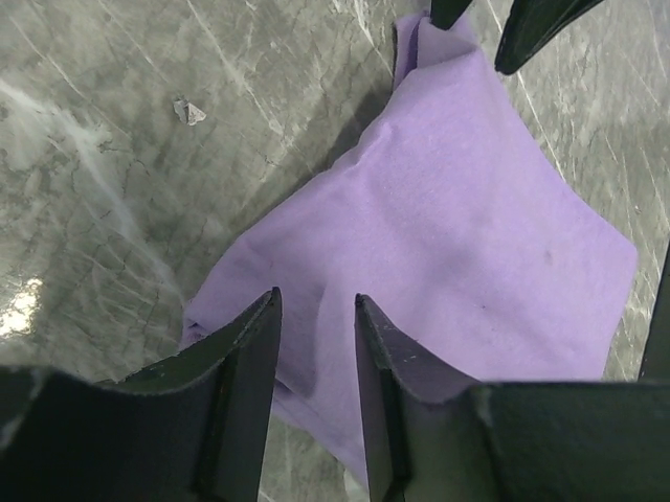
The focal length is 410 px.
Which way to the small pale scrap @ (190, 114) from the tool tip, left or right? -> left
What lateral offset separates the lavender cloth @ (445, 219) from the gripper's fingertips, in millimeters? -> 55 mm to the right
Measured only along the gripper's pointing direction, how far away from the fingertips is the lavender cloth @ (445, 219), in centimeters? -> 4.8 cm
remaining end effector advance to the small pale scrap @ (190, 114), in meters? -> 0.066 m
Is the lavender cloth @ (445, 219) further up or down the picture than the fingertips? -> up
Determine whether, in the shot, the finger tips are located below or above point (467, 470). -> above
